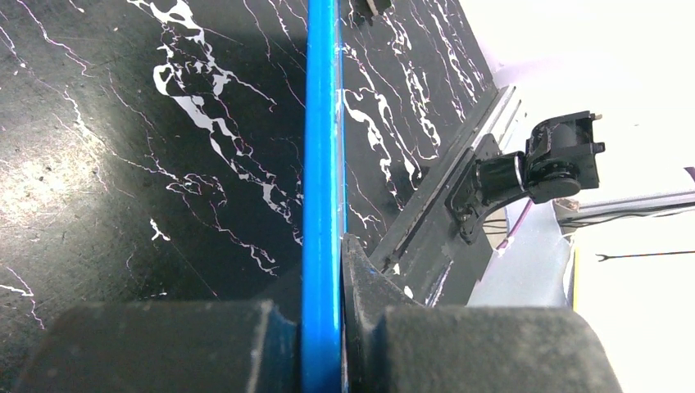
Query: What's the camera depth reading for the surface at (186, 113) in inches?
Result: approximately 9.1 inches
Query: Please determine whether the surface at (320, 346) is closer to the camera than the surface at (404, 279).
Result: yes
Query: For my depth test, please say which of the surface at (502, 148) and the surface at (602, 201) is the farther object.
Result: the surface at (602, 201)
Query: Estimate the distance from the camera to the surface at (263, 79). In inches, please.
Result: approximately 11.0 inches
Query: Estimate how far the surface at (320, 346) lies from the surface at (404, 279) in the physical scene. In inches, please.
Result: approximately 12.1 inches
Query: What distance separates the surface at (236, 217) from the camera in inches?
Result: approximately 9.6 inches
